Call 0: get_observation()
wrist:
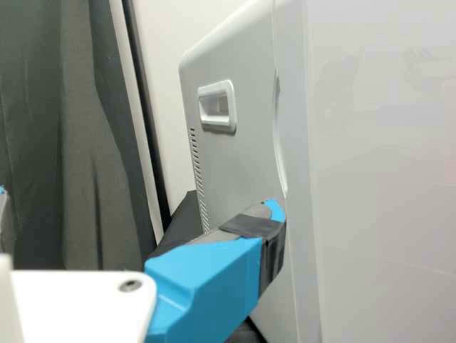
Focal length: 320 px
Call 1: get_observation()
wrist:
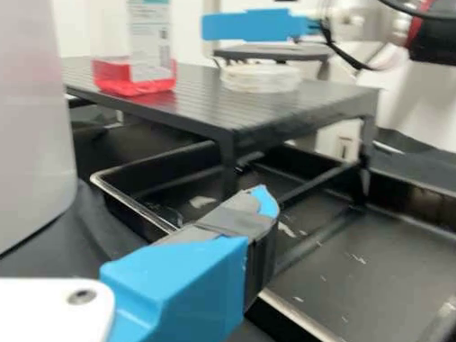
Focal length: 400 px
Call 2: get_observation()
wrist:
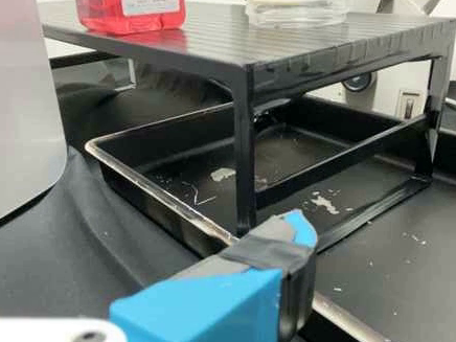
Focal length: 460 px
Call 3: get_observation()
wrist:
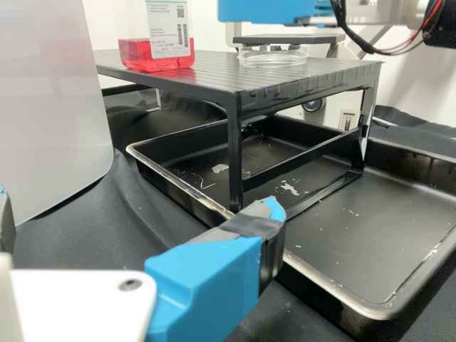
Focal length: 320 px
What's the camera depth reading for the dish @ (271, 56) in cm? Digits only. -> 37.0
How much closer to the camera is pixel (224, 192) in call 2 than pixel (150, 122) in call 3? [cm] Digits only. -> 25.4
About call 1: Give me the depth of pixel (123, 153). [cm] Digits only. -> 67.2
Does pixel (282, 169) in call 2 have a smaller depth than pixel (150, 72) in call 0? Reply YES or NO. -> YES.
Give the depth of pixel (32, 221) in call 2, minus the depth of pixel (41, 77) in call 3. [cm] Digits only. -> 6.4
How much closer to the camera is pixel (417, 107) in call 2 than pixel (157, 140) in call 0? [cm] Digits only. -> 28.6
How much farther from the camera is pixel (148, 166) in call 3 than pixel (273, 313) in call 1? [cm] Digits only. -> 11.6
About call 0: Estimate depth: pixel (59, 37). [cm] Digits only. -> 67.8
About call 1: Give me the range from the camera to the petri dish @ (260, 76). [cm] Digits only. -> 42.3
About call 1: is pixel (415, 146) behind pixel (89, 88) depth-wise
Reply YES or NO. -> YES.
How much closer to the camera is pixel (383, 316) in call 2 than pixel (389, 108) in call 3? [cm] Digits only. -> 37.6
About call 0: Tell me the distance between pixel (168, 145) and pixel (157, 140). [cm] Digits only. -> 2.9
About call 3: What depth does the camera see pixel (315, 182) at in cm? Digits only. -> 42.5
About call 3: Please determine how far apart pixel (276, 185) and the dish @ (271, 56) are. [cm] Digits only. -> 16.0
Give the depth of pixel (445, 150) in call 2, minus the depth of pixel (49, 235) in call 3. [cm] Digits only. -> 10.2
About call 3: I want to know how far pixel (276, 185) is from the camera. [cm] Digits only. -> 42.1
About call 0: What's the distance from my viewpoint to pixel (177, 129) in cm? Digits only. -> 84.8
